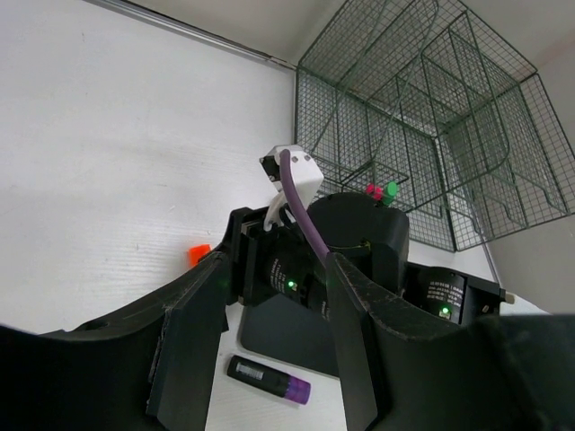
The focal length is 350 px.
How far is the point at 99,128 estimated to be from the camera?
1.390 feet

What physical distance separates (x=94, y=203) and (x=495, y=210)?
825 millimetres

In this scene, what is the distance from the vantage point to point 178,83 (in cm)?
51.1

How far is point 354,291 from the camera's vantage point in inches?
3.82

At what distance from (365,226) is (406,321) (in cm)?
16.2

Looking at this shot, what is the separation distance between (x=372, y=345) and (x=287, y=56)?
664mm

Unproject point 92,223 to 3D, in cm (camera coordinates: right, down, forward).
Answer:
(-21.5, 0.2, 37.9)

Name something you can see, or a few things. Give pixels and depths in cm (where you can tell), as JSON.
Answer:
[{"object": "orange cap", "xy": [199, 254]}, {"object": "purple-capped marker", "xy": [269, 379], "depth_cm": 39.6}]

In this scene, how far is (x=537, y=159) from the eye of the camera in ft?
2.47

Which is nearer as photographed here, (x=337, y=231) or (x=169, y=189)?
(x=337, y=231)

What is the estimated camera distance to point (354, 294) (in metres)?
0.10

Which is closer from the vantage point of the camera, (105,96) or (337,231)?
(337,231)

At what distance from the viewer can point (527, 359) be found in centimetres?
3.1

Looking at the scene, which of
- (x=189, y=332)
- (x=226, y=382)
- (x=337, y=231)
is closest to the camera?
(x=189, y=332)

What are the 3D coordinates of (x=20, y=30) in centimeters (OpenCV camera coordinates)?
(-32.6, -22.9, 42.1)

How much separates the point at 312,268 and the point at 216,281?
16.1 cm

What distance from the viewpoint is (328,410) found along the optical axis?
0.43 metres

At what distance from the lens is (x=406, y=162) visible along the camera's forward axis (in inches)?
29.15
